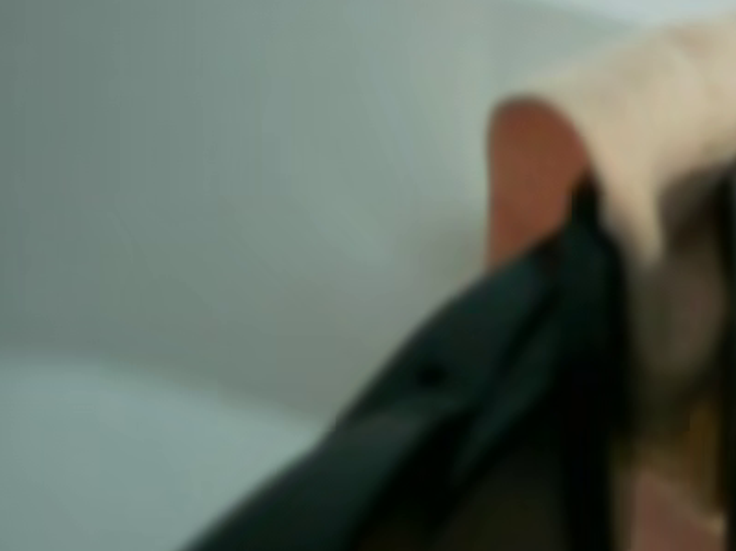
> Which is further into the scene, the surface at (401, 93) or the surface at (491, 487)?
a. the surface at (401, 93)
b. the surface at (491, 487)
a.
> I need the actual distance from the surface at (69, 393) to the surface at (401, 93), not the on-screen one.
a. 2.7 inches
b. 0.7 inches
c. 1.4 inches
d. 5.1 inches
a.
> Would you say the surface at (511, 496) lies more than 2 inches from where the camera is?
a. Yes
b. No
a.
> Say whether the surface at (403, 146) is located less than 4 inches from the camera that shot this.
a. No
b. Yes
a.
